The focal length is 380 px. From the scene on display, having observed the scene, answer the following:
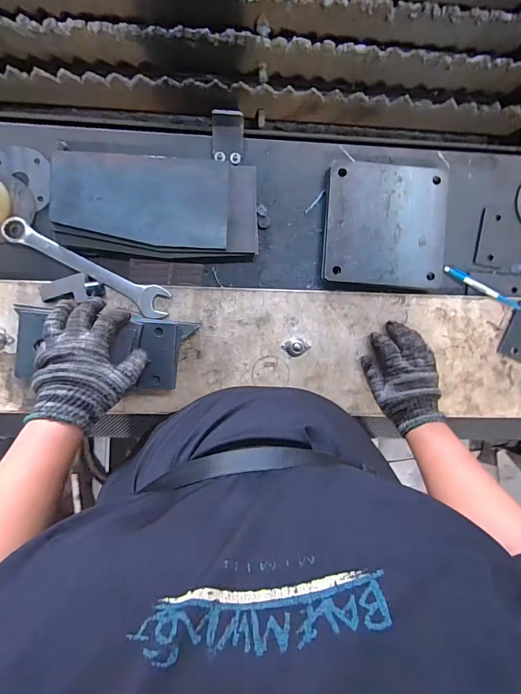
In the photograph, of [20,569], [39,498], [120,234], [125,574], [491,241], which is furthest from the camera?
[491,241]

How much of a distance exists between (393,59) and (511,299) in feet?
1.54

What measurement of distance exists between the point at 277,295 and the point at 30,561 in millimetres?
466

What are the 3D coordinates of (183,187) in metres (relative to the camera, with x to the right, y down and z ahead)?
(-0.117, -0.248, 0.583)

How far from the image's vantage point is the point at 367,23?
0.65 metres

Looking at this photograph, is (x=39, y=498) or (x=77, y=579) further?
(x=39, y=498)

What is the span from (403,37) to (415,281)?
0.47 metres

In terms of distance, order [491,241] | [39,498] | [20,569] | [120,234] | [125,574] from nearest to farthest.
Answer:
1. [125,574]
2. [20,569]
3. [39,498]
4. [120,234]
5. [491,241]

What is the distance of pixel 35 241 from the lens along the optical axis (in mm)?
616

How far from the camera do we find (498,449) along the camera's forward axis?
152.0 centimetres

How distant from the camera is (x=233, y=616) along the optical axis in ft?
0.67

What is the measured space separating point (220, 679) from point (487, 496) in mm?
401

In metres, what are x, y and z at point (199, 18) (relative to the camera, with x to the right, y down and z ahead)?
(-0.113, -0.619, 0.689)

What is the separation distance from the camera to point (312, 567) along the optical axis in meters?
0.22

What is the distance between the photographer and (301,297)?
632 millimetres

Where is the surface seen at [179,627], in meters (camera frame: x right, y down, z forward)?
(-0.039, 0.135, 0.196)

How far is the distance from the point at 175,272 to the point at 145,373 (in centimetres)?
18.0

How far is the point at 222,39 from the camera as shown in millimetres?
613

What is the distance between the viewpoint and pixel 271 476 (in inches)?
11.78

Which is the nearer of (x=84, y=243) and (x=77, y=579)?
(x=77, y=579)

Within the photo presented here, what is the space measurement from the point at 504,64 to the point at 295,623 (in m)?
0.89

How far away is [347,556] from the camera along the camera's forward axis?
22.8 cm

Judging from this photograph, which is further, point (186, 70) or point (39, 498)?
point (186, 70)
